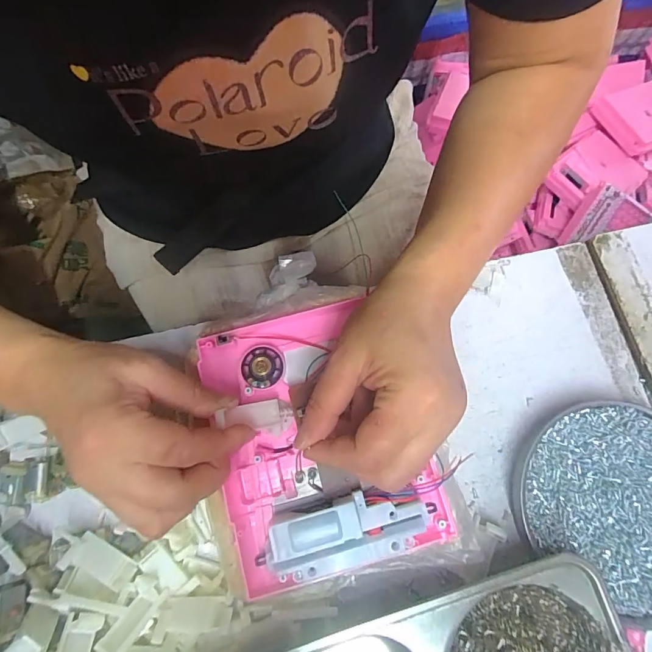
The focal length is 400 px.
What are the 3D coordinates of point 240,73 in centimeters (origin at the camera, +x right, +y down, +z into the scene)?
(-4.1, -12.3, 19.5)

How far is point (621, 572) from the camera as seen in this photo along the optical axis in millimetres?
259

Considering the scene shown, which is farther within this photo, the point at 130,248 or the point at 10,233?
the point at 10,233

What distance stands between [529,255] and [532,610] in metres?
0.25

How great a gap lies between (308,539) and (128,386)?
13.1 cm

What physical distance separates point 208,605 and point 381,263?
30.8cm

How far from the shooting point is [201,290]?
1.262ft

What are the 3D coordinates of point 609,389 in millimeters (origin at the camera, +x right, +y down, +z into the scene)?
(220, 50, 311)

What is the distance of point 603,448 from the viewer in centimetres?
28.1

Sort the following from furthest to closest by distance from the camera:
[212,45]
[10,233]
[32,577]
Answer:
[10,233]
[32,577]
[212,45]

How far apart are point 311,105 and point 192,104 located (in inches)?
2.71

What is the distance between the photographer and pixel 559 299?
1.078 ft

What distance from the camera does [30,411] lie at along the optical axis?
0.23 meters

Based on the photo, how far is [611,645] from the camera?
22.9 centimetres

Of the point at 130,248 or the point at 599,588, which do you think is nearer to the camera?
the point at 599,588

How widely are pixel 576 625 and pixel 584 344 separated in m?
0.19

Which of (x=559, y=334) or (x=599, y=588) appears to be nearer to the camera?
(x=599, y=588)

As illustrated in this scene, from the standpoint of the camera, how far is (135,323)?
100.9cm

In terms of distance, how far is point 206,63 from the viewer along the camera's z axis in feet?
0.59

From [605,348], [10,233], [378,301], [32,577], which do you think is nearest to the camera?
[378,301]

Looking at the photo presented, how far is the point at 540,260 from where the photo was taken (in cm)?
33.5

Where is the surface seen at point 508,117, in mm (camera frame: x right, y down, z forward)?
(122, -139, 267)

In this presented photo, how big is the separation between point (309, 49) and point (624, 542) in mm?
355
